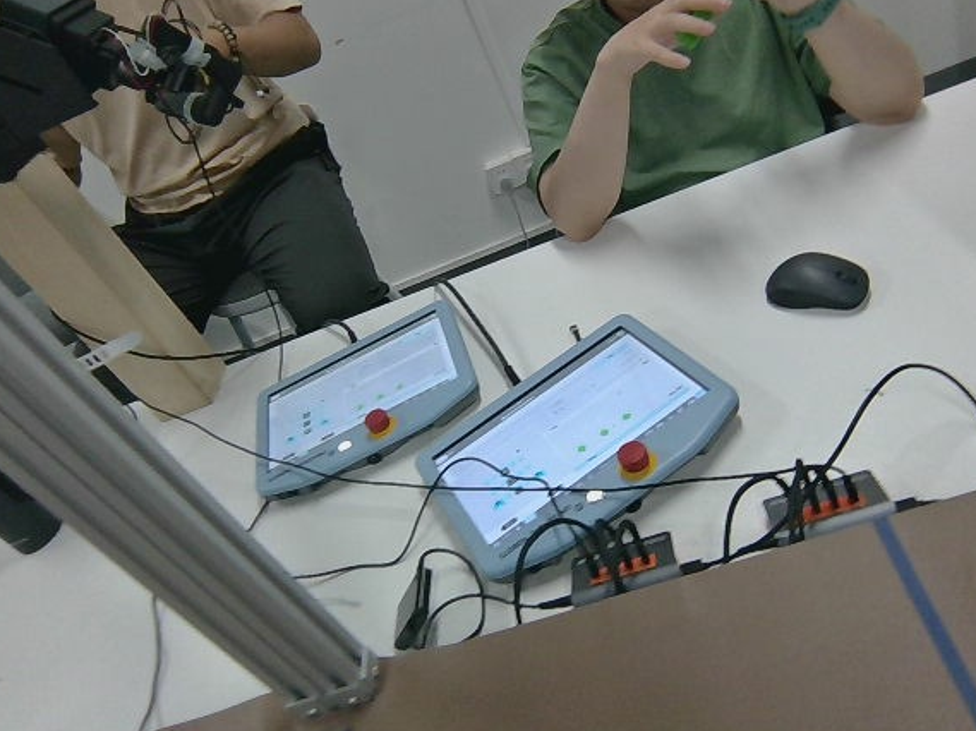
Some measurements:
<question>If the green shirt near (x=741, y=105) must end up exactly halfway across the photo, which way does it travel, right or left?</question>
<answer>left</answer>
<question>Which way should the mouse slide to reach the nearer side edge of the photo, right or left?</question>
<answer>right</answer>
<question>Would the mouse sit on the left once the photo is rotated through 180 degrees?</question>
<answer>yes</answer>
